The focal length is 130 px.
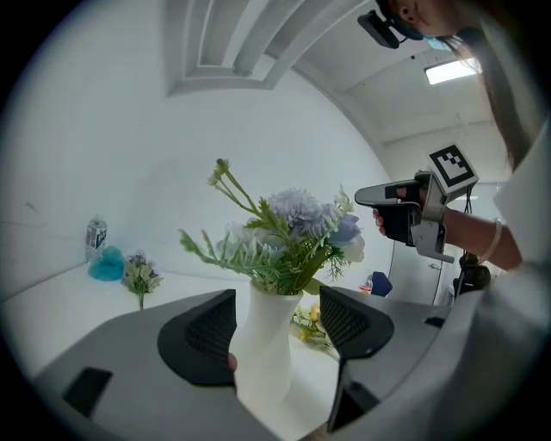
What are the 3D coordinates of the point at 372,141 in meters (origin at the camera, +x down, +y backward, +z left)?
(-1.538, -1.916, -1.778)

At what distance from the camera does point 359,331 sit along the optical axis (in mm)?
46

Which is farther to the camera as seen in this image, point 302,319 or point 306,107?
point 306,107

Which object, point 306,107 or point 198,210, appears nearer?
point 198,210

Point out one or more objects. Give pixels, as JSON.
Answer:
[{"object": "white vase", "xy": [263, 345]}]

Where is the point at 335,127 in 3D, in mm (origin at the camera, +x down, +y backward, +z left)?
(-946, -1056, -561)

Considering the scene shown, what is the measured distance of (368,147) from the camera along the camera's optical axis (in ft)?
4.834

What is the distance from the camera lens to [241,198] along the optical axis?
635mm

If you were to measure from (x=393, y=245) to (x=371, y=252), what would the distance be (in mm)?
1130

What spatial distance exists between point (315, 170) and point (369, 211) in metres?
0.992

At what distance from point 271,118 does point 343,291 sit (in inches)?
37.58

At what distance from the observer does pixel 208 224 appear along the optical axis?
0.545m

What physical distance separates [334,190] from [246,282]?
3.012 feet

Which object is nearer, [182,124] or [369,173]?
[182,124]

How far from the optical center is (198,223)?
0.523m

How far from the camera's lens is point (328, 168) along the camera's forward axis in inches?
37.87

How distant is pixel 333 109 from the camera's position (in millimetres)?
1075

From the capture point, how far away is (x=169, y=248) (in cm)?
45.6
